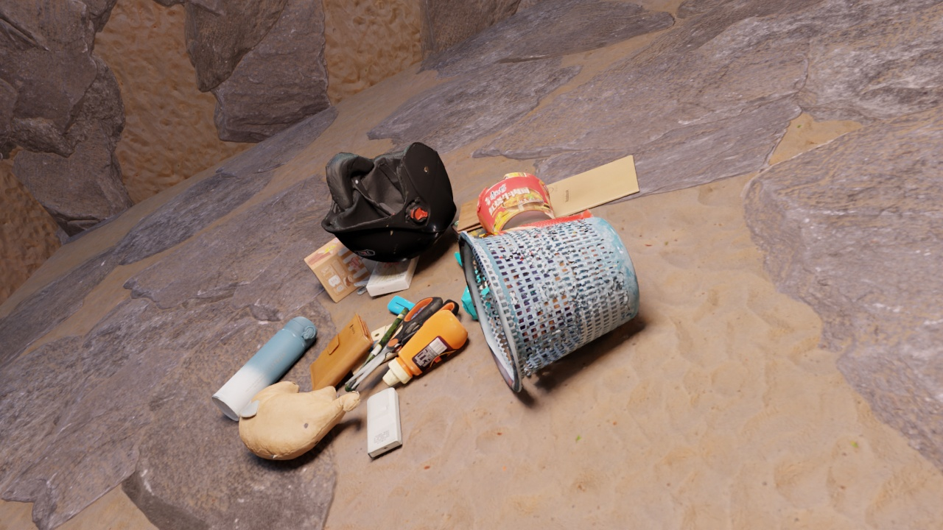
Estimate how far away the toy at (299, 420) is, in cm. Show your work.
Edge pixels: (255, 455), (329, 385)
Real size across the view ≈ 15.6 cm
Apparent size = √((329 - 255)² + (455 - 385)²) = 102 px
Focal length ≈ 680 px
Depth = focal length · real size / apparent size = 680 · 15.6 / 102 = 104.0 cm
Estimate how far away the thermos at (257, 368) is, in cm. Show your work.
Edge pixels: (221, 411), (311, 321)
Real size across the view ≈ 23.3 cm
Apparent size = √((311 - 221)² + (411 - 321)²) = 127 px
Depth = focal length · real size / apparent size = 680 · 23.3 / 127 = 124.8 cm
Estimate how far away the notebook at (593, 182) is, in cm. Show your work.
Edge pixels: (551, 202), (636, 173)
Real size across the view ≈ 17.3 cm
Apparent size = √((636 - 551)² + (202 - 173)²) = 90 px
Depth = focal length · real size / apparent size = 680 · 17.3 / 90 = 130.7 cm
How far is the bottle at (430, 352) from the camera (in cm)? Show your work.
Edge pixels: (382, 380), (461, 323)
Real size across the view ≈ 15.1 cm
Apparent size = √((461 - 382)² + (380 - 323)²) = 97 px
Depth = focal length · real size / apparent size = 680 · 15.1 / 97 = 105.9 cm
